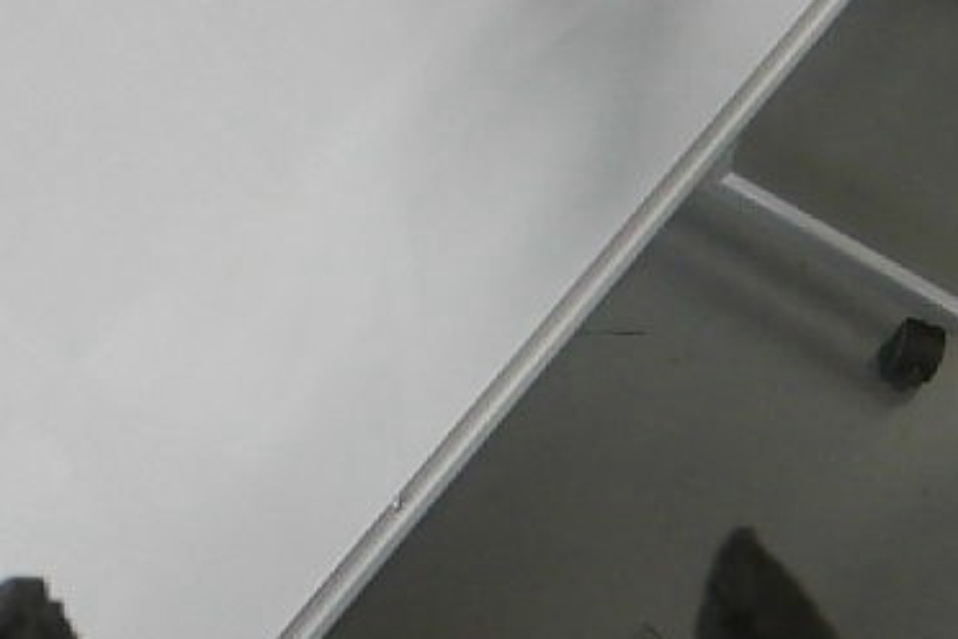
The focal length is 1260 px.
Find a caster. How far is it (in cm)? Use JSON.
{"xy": [907, 356], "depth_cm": 125.4}
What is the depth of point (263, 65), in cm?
41.5
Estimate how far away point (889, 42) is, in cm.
146.7
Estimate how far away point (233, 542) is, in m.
0.458
